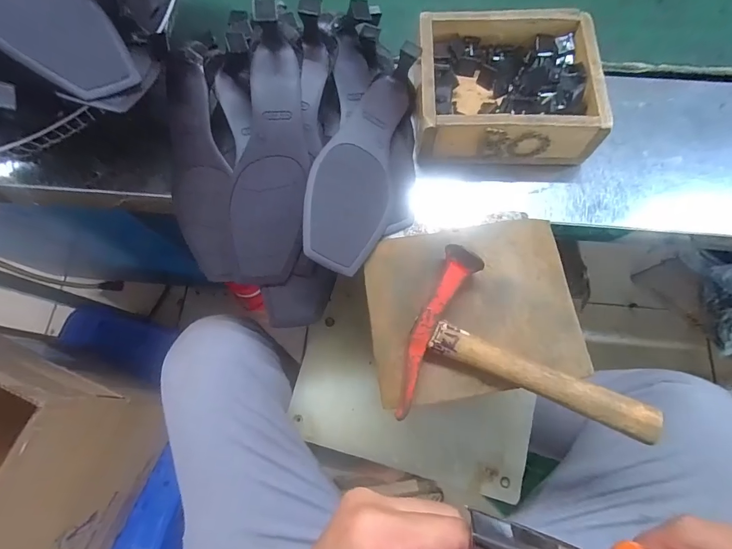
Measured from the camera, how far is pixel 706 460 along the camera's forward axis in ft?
1.256

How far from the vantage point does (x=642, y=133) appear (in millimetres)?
435

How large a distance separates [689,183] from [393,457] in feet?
1.463

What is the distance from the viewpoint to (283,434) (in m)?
0.425

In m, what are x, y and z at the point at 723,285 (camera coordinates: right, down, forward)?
(0.871, 0.026, 0.947)

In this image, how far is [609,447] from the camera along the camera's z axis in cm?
42.4

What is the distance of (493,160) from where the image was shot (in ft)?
1.370

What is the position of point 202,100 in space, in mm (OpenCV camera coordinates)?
(-170, -180, 402)

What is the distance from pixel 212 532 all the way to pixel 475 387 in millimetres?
307

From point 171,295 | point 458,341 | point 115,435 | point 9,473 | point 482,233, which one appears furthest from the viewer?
point 171,295

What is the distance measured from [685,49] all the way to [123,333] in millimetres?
1202

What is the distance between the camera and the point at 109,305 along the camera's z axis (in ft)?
3.471

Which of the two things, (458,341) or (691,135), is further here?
(691,135)

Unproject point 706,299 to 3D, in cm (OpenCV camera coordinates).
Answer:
(88.4, 6.4, 100.9)

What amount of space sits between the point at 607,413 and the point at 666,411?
0.547ft

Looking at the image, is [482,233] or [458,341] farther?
[482,233]

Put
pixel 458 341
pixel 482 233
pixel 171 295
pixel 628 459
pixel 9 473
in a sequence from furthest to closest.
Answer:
pixel 171 295
pixel 9 473
pixel 628 459
pixel 482 233
pixel 458 341

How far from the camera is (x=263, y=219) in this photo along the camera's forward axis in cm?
37.5

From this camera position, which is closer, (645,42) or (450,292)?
(450,292)

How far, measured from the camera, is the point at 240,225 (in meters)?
0.374

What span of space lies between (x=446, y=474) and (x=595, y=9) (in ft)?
2.012

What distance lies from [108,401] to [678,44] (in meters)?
0.933

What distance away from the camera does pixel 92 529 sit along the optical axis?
0.673 meters
